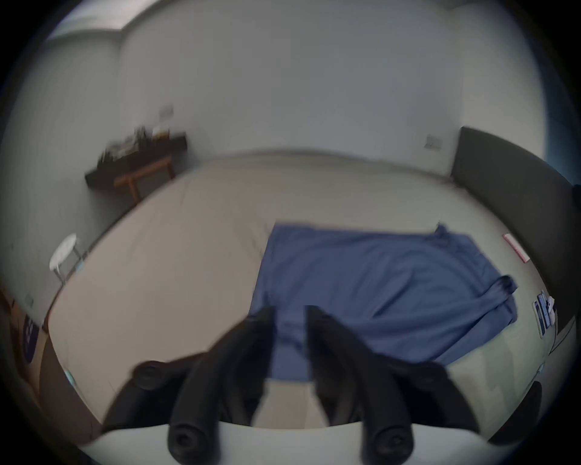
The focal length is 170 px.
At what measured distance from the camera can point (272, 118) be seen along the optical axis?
40.10 inches

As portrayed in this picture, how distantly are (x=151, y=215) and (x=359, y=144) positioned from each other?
4.217 feet

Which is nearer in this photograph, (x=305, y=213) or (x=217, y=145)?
(x=305, y=213)

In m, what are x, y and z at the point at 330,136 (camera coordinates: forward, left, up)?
(1.061, -0.276, 0.674)

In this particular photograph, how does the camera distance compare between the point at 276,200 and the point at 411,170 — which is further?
the point at 411,170

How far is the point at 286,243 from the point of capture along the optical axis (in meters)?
0.38

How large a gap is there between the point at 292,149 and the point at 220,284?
1119mm

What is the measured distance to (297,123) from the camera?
103.1 centimetres

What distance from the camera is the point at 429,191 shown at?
681 mm

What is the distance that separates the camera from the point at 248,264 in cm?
32.8

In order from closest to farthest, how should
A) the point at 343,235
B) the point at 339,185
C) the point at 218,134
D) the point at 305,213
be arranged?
1. the point at 343,235
2. the point at 305,213
3. the point at 339,185
4. the point at 218,134

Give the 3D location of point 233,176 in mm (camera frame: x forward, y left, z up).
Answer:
(736, 263, 263)

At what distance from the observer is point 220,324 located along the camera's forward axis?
22.7 centimetres

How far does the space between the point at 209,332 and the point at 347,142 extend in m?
1.28

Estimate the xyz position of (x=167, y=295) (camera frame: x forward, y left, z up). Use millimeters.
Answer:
(256, 233, -118)

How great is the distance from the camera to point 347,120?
0.97m

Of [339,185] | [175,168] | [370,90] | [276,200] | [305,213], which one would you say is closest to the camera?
[305,213]

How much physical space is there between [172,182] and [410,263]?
1036 mm

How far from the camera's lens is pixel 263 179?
2.248ft

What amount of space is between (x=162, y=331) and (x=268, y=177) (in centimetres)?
65.3

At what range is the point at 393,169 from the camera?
0.90 metres

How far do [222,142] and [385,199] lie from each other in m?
1.20

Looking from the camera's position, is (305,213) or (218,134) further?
(218,134)
